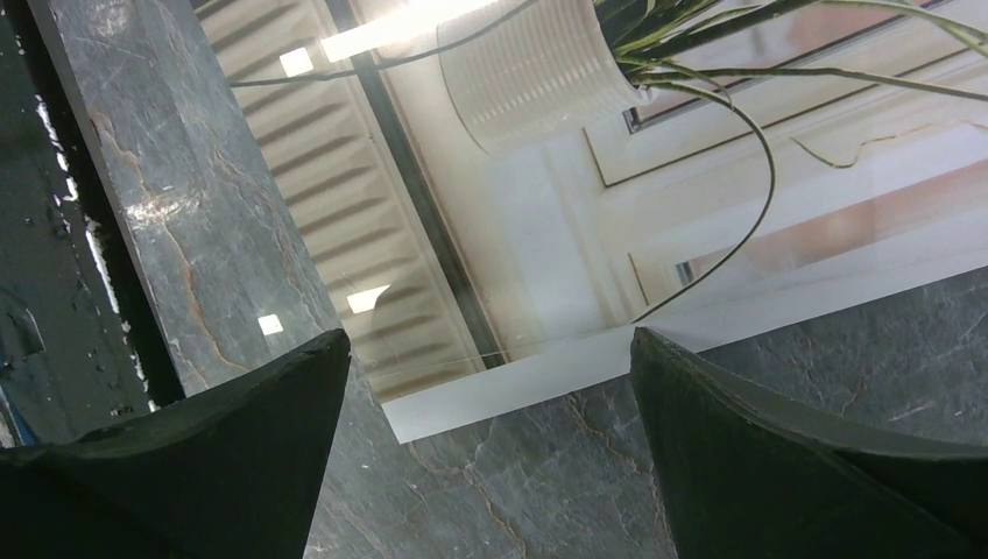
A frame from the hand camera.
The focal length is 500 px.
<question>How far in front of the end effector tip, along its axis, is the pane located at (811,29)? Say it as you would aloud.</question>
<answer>Forty-nine millimetres</answer>
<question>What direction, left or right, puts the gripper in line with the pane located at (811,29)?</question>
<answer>Right</answer>
